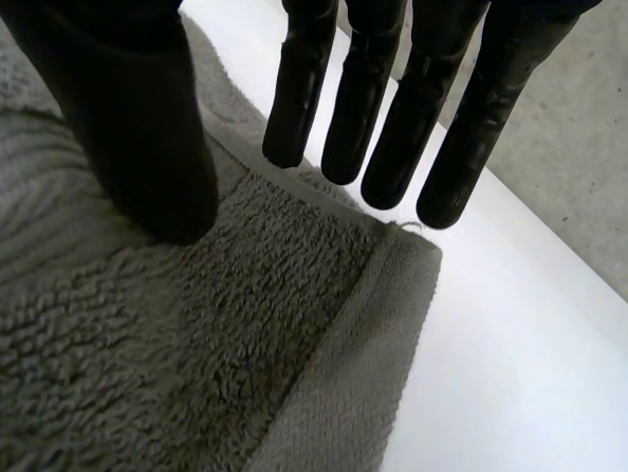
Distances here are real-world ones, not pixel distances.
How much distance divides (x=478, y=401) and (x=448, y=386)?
1.5 centimetres

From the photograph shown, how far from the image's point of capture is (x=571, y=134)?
1.426ft

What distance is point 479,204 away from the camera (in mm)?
371

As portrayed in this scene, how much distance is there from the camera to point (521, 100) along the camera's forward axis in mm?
452

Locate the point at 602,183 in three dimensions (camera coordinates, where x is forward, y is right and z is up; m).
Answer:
(0.429, 0.299, 0.054)

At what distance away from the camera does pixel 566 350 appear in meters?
0.243

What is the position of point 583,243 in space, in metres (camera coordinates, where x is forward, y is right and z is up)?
(0.450, 0.292, -0.009)

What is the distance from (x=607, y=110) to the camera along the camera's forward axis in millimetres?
414

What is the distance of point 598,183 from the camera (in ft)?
1.414

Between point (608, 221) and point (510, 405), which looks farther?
point (608, 221)

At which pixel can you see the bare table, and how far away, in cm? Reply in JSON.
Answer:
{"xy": [527, 381], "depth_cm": 19.6}

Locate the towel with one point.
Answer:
[136,349]

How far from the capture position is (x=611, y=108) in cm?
41.1

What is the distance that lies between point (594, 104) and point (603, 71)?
0.031 metres

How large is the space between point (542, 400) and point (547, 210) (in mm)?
326

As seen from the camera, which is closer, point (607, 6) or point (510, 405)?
point (510, 405)

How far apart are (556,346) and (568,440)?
0.223 ft

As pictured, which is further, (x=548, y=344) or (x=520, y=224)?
(x=520, y=224)

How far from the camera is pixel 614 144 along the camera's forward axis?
0.416 metres
